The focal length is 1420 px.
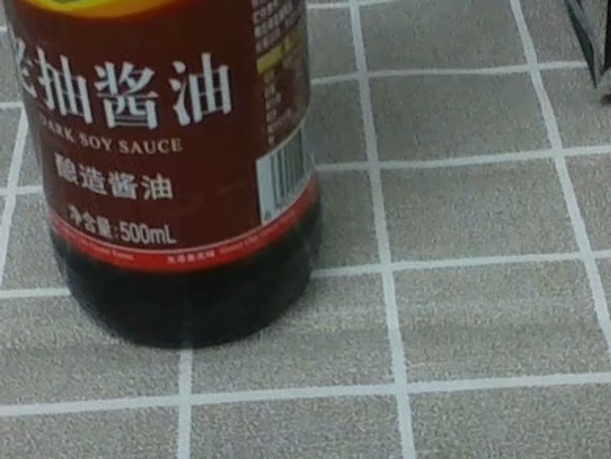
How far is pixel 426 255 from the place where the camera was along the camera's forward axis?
35.0 centimetres

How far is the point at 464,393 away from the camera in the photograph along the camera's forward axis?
0.316 m

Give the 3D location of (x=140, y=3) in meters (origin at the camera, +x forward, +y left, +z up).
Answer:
(0.261, 0.030, 0.042)

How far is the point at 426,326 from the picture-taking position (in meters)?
0.332

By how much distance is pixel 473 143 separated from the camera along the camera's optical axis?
382 millimetres

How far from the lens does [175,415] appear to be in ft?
1.031

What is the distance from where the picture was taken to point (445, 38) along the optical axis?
0.420 metres

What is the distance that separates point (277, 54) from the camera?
0.287 metres

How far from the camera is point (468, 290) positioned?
0.341 metres

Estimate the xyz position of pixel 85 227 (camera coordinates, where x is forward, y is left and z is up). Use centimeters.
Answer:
(30.6, 4.8, 0.1)

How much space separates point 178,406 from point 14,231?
7.7 cm

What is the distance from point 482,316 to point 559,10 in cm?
13.2

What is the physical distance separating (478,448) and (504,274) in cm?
5.5

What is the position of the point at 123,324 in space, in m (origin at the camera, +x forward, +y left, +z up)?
(0.325, 0.042, -0.022)

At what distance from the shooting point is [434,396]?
31.6 centimetres
